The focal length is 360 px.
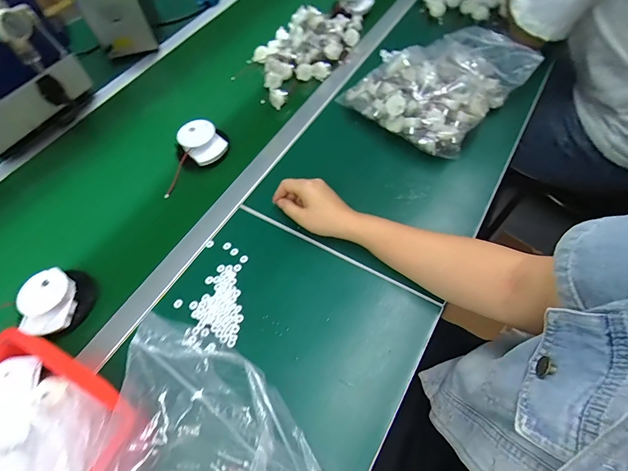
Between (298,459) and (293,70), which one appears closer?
(298,459)

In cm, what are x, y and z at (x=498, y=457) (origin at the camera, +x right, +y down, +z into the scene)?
(14.5, 17.5, 28.0)

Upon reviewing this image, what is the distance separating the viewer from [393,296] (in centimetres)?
49.5

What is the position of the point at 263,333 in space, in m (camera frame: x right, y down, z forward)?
(-0.067, 0.129, 0.472)

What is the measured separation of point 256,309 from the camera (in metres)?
0.49

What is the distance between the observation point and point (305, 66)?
0.72m

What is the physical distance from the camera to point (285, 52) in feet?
2.47

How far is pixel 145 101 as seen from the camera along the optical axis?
97.0cm

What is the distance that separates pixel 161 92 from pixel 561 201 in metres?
1.11

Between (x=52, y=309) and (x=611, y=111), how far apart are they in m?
1.00

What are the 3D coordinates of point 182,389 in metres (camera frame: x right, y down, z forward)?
(-0.118, 0.139, 0.322)

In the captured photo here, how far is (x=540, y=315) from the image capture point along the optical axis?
1.269 ft

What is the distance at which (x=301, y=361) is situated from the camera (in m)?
0.46

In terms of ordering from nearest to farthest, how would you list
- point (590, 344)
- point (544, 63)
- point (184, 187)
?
point (590, 344), point (544, 63), point (184, 187)

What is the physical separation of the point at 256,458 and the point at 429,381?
0.27 metres

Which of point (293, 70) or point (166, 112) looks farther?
point (166, 112)

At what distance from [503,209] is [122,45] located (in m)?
1.09

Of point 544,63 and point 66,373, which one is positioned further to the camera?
point 544,63

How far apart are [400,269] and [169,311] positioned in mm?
323

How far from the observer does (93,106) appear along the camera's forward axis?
789 millimetres

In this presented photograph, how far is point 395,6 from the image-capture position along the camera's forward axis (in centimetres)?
96.1

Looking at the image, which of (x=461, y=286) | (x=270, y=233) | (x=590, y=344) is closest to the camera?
(x=590, y=344)

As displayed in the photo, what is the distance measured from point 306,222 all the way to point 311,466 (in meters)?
0.30
